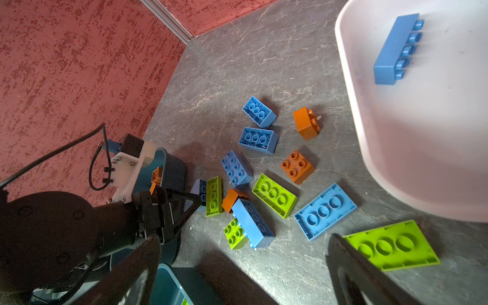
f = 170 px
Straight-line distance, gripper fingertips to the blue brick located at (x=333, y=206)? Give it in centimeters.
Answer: roughly 15.0 centimeters
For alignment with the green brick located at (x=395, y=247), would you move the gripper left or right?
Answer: Easy: right.
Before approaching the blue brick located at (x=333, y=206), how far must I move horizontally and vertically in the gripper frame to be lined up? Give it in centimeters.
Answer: Move 10.8 centimeters right and 5.7 centimeters down.
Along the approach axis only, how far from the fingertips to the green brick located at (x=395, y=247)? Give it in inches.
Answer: 1.5 inches.
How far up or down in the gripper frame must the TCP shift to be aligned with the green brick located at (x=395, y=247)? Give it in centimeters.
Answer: Move the gripper 5.7 centimeters down.
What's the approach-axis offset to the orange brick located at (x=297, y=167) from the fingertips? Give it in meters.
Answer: 0.130 meters from the fingertips.
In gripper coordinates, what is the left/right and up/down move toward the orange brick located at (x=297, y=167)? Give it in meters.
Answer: Shift 0.078 meters right and 0.037 meters down.
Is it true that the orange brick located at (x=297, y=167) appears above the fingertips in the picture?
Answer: Yes.
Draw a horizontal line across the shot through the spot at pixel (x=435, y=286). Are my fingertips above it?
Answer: Yes.
